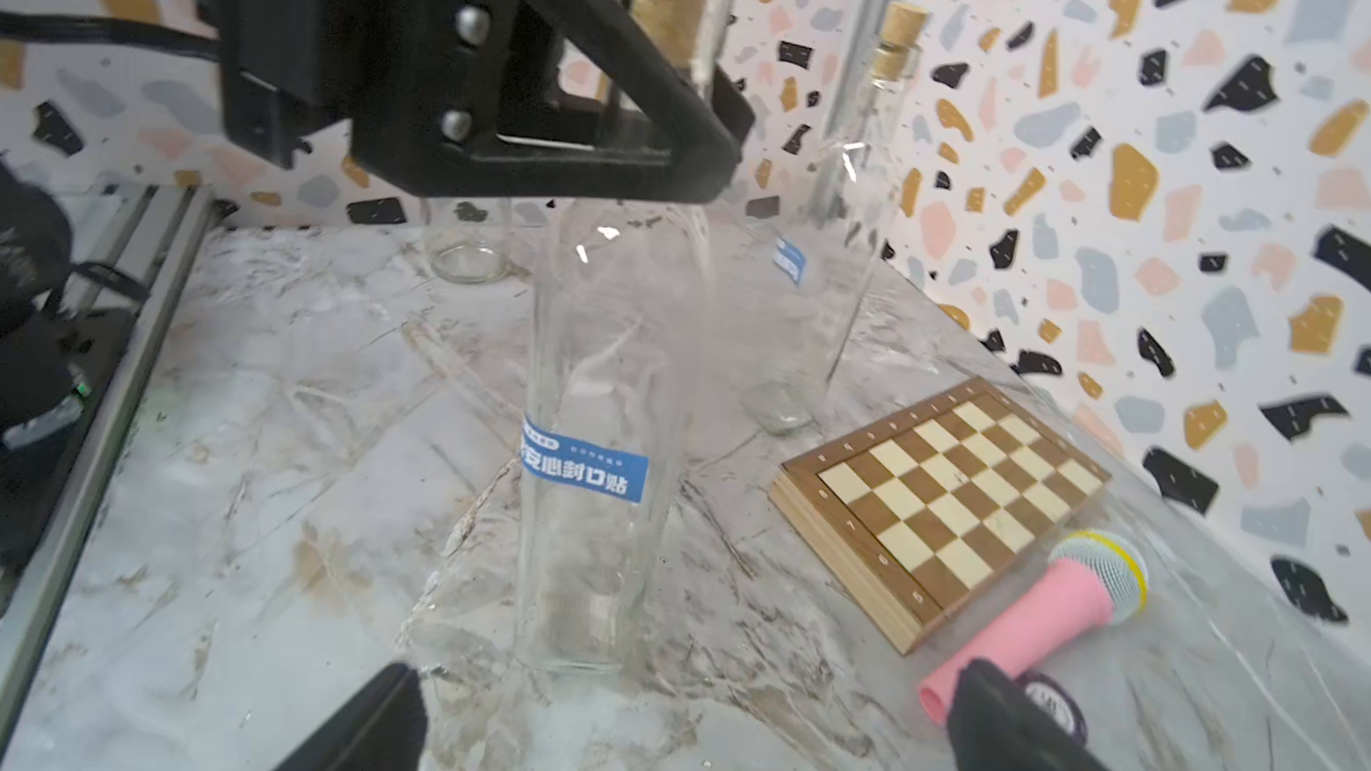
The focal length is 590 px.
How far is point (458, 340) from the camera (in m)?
0.47
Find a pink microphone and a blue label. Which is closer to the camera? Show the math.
Pink microphone: pixel (1091, 592), depth ≈ 34.1 cm
Blue label: pixel (563, 460), depth ≈ 19.1 cm
Depths: 19.1 < 34.1
Closer to the camera: blue label
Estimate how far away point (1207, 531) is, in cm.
48.6
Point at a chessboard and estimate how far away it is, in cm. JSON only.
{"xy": [926, 497], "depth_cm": 38.8}
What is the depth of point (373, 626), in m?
0.29
